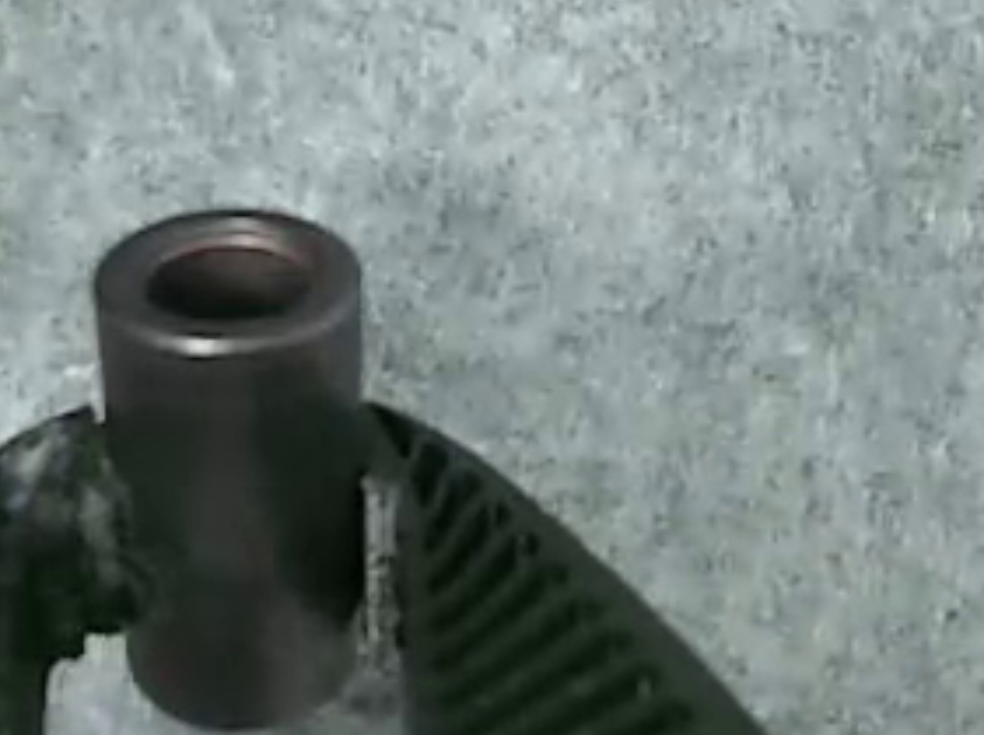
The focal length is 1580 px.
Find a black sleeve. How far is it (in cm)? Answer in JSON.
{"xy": [236, 439], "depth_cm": 11.4}
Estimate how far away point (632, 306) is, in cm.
17.3
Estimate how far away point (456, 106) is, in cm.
17.1
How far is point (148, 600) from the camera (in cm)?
12.2
